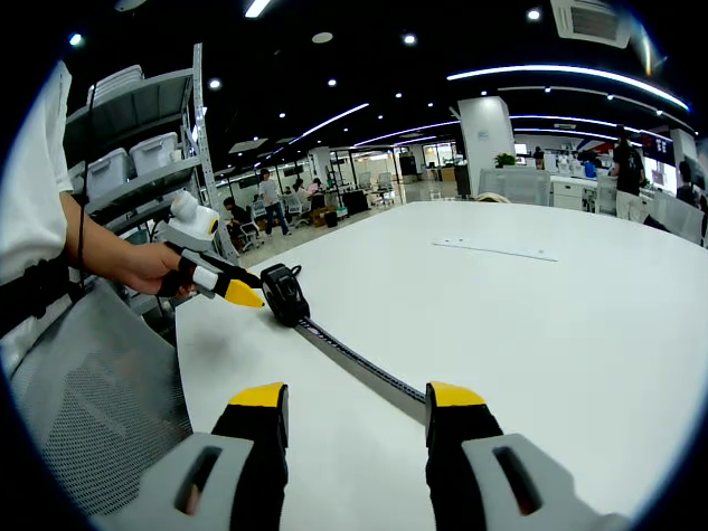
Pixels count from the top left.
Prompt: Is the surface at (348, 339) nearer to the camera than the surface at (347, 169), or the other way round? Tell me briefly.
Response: The surface at (348, 339).

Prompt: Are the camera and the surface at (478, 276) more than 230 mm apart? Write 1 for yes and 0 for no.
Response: 1

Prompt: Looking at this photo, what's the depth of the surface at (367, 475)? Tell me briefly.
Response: Maybe 123 mm.

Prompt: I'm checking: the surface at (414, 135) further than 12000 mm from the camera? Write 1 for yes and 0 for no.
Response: 0

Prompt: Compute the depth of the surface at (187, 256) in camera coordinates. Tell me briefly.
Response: 259 mm from the camera.

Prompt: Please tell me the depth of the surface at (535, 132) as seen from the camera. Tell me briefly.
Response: I'd estimate 4198 mm.

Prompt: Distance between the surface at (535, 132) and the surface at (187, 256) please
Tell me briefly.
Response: The distance is about 7368 mm.

